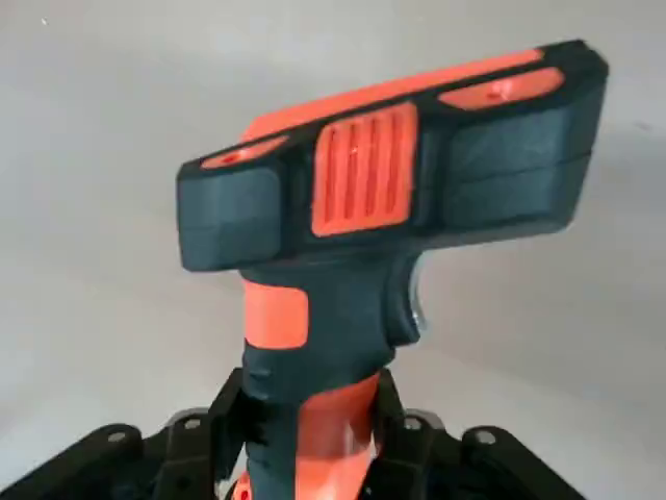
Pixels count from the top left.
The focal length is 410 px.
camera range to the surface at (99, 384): 21 inches
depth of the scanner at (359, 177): 3 inches
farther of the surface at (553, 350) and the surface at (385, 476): the surface at (553, 350)
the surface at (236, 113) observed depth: 14 inches
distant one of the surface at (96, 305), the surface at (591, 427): the surface at (96, 305)
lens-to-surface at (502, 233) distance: 3 inches
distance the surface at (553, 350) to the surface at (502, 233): 12 inches
